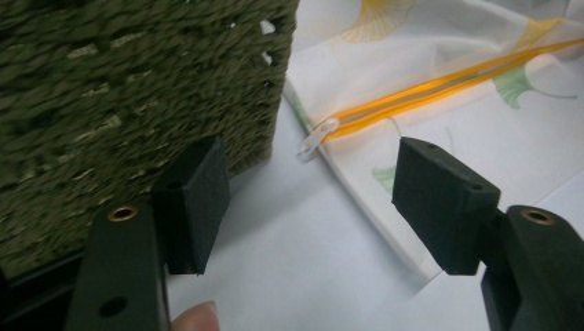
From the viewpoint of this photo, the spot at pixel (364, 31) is 240 millimetres away.
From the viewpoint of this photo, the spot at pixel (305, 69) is 211 millimetres away.
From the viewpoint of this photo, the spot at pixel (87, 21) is 62 millimetres away.
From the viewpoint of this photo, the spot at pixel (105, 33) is 67 millimetres away.
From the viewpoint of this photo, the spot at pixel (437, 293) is 148 millimetres away.
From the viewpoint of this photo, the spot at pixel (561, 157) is 200 millimetres away.
